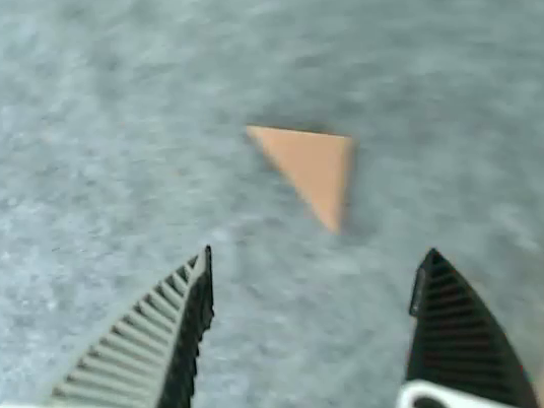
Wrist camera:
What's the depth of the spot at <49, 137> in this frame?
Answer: around 159 mm
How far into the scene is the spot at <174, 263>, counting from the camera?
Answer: around 172 mm
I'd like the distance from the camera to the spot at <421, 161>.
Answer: around 163 mm
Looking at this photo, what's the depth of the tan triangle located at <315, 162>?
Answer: around 160 mm
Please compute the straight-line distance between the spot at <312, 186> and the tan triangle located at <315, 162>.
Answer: around 9 mm
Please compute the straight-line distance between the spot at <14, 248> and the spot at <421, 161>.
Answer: around 152 mm
